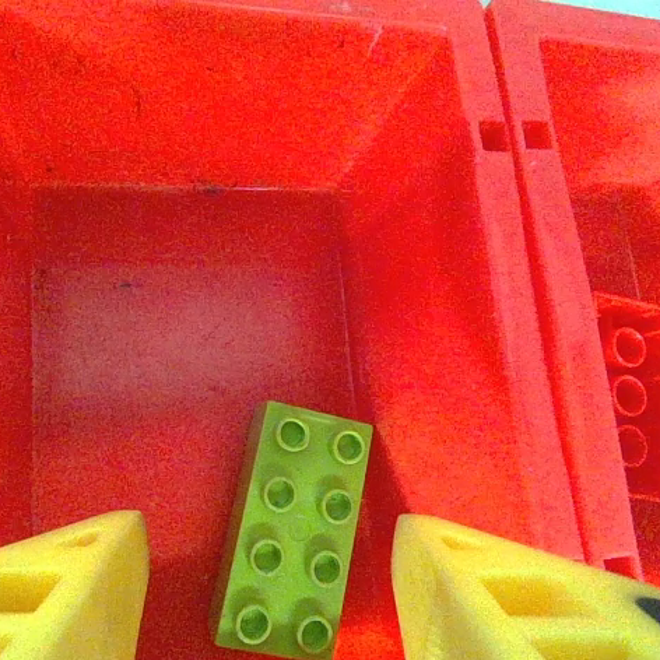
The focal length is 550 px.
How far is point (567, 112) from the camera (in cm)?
14.9
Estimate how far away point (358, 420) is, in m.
0.17
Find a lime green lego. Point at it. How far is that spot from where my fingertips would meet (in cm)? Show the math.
Where the fingertips would meet: at (270, 540), depth ≈ 9.4 cm
Lime green lego: at (294, 529), depth ≈ 14.5 cm
Ahead = object depth − fingertip depth = 14.5 − 9.4 = 5.1 cm
Right of the fingertips ≈ 0.7 cm
Down from the fingertips ≈ 1.6 cm
Distance = √(ahead² + right² + down²) = √(5.1² + 0.7² + 1.6²) = 5.4 cm
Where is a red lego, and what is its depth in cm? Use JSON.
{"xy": [635, 396], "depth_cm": 17.6}
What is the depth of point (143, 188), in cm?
17.4
